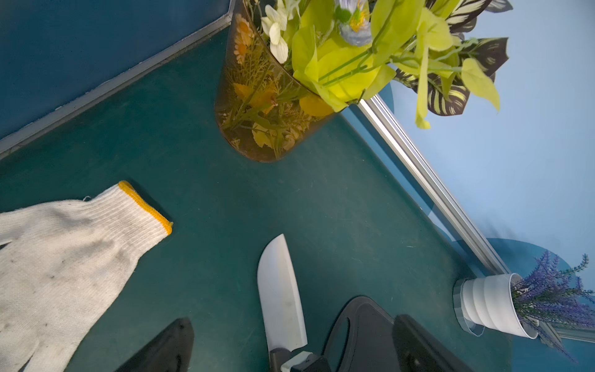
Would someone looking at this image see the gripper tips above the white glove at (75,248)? No.
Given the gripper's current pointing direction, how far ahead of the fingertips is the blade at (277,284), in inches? Roughly 5.9 inches.
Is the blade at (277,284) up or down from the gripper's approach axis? In the gripper frame, pointing straight at the blade at (277,284) requires the gripper to move down.
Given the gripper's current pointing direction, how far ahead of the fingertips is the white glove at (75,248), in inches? Roughly 3.8 inches.
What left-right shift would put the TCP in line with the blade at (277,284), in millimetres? Probably 22 millimetres to the left.
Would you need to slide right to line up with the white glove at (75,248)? no
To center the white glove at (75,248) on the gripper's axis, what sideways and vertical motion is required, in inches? You'd move 8.3 inches to the left and 1.7 inches down.
